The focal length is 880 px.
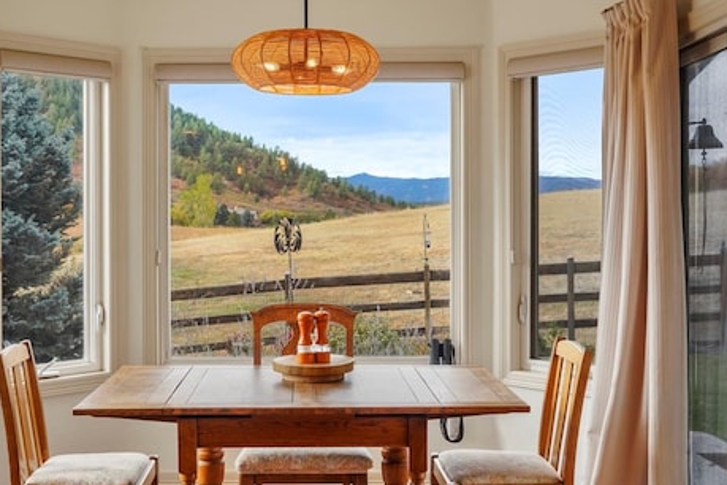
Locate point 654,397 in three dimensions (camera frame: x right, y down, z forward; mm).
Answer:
(1057, 562, 3265)

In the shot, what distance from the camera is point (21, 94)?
397 cm

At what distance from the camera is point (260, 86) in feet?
9.80

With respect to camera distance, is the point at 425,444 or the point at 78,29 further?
the point at 78,29

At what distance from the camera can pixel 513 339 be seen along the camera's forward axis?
4281mm

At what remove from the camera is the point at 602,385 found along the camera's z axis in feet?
11.6

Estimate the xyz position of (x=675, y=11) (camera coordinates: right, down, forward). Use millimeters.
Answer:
(1171, -866, 3414)

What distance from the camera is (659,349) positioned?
3.26 m

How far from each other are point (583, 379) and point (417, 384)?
0.58 metres

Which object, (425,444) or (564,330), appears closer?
(425,444)

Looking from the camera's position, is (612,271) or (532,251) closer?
(612,271)

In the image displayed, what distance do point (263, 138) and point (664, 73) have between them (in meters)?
1.98

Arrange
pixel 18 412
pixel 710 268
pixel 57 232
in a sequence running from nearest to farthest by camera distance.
pixel 18 412 → pixel 710 268 → pixel 57 232

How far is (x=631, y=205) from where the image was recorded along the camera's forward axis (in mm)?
3432

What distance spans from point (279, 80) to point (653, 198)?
1.46 metres

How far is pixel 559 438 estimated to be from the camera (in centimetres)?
305

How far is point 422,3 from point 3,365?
2.67 metres

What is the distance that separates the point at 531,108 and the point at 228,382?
82.2 inches

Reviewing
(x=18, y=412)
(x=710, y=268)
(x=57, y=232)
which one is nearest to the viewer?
(x=18, y=412)

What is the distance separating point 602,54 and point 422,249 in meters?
1.27

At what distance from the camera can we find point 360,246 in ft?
14.8

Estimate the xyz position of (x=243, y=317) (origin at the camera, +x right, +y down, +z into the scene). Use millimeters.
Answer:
(-611, 382, 4450)

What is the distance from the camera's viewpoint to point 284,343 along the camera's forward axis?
4.43 metres
